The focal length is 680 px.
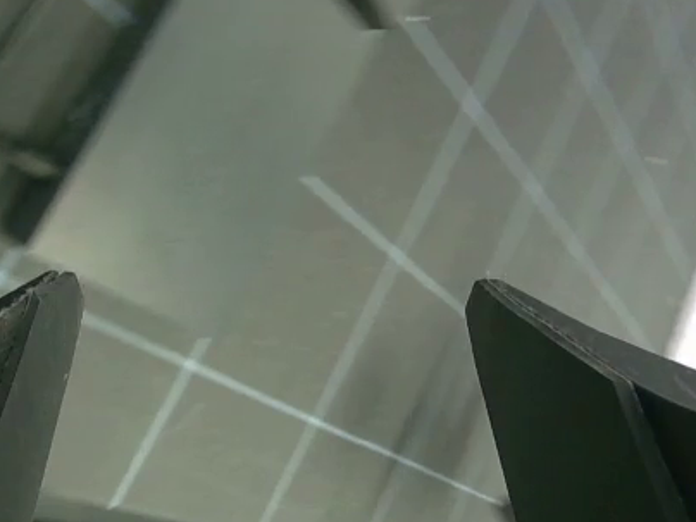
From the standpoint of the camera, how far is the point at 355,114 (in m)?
0.357

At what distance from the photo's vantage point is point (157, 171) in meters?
0.250

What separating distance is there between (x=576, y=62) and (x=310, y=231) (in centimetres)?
28.5

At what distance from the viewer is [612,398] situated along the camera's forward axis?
9.1cm

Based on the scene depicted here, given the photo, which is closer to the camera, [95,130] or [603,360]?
[603,360]

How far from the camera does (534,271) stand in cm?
54.5

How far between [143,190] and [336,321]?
166 millimetres

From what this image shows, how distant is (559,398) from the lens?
0.107 m

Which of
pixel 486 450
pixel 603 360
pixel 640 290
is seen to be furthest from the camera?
pixel 640 290

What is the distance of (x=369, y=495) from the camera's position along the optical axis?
451mm

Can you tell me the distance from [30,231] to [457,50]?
27.9 cm

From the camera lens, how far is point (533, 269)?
54.1cm

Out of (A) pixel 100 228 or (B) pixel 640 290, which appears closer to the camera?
(A) pixel 100 228

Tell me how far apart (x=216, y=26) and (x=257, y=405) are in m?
0.195

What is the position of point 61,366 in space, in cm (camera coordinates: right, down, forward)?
(-5.9, 2.2, 13.6)

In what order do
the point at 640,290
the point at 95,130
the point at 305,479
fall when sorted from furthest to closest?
the point at 640,290 > the point at 305,479 > the point at 95,130

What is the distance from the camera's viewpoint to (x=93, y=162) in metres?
0.231

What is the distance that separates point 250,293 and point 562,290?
342 millimetres

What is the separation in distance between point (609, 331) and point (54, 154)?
0.581 meters

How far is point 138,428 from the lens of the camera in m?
0.304

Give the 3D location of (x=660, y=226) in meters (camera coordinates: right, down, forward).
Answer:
(0.321, -0.037, 0.725)

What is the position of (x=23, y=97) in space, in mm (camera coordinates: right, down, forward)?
(-117, -59, 229)

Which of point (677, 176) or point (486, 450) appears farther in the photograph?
point (677, 176)
